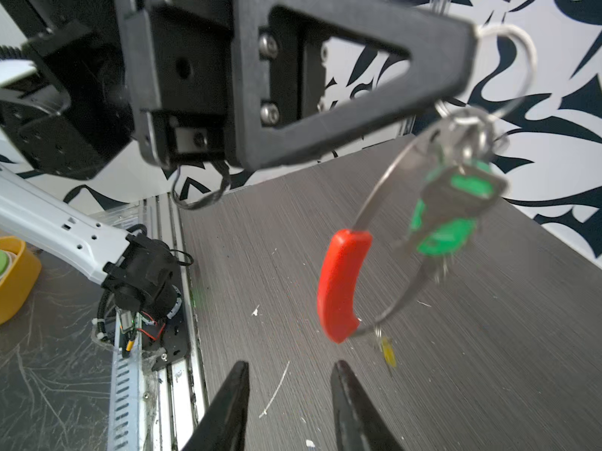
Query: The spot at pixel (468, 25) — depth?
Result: Close to 7.0 centimeters.
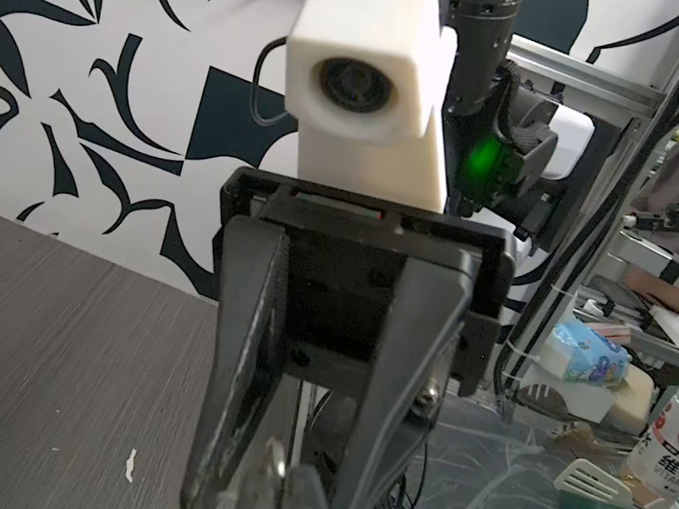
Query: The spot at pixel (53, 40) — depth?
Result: Close to 69.7 centimeters.
